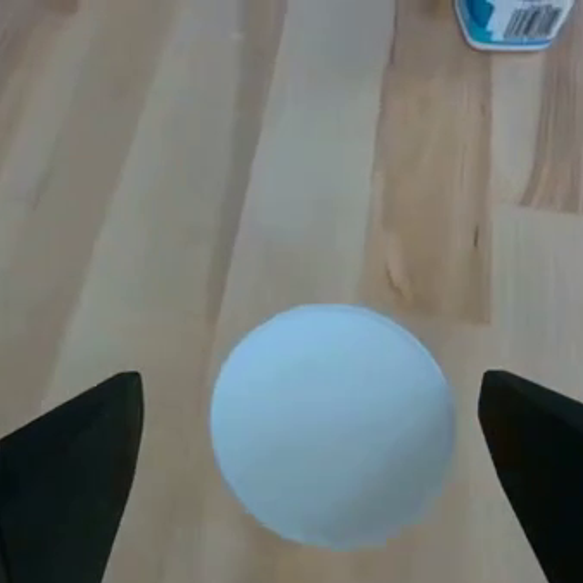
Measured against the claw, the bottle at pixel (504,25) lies right.
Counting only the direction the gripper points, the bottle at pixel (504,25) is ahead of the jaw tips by 15.0cm.
